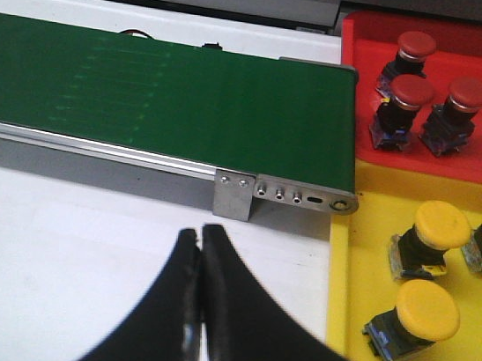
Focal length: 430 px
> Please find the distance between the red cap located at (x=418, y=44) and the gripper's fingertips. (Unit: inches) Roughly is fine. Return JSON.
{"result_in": 16}
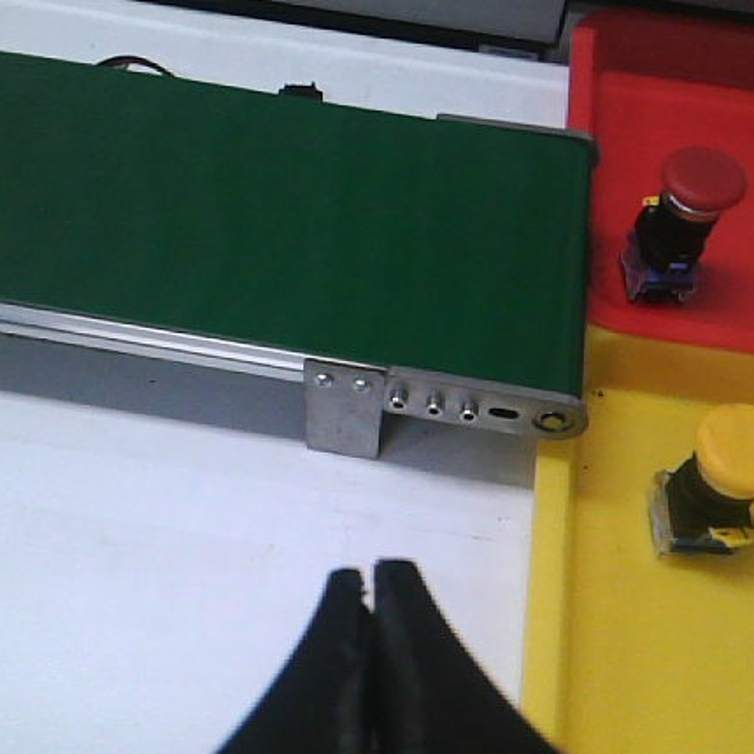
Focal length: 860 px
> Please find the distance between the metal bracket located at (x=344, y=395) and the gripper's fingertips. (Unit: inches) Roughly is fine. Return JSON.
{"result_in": 10}
